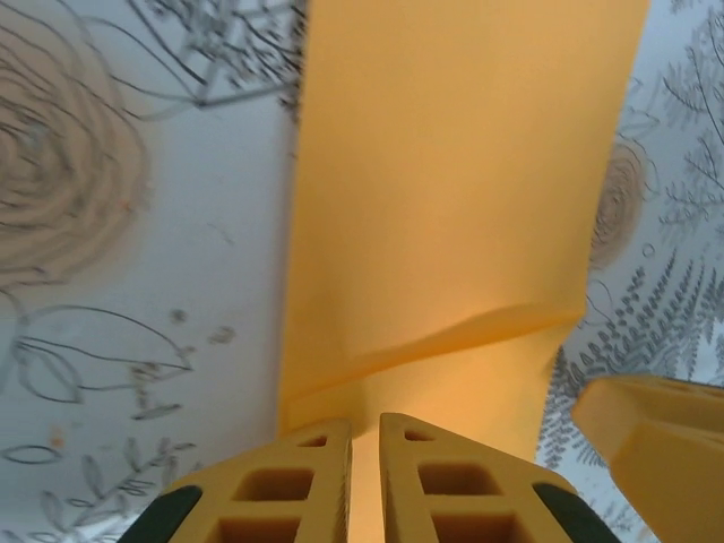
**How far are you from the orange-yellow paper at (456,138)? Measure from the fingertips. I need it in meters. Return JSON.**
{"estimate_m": 0.067}

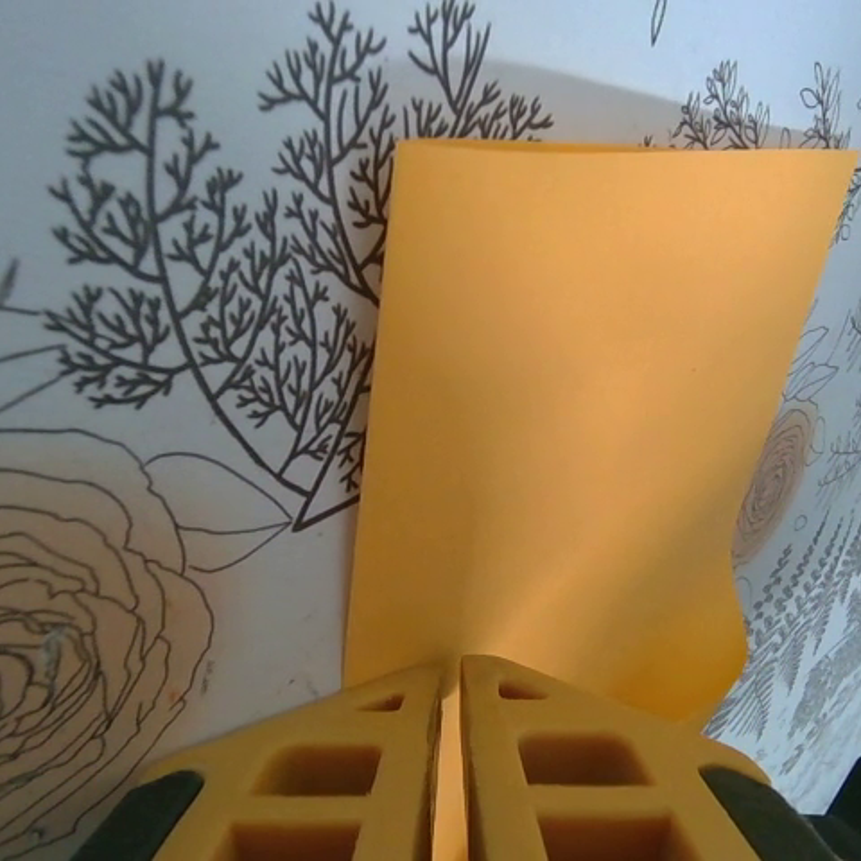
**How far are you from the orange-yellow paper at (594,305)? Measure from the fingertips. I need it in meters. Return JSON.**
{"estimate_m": 0.053}

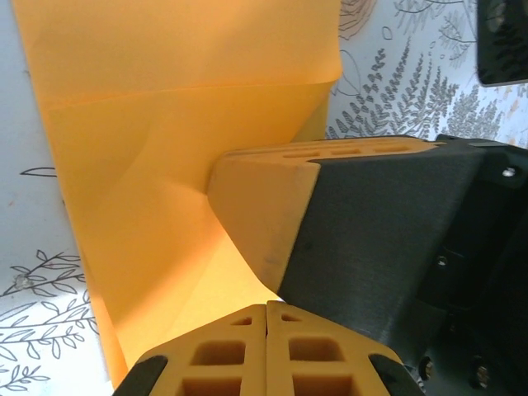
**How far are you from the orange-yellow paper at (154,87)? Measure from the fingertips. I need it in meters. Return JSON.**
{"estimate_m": 0.070}

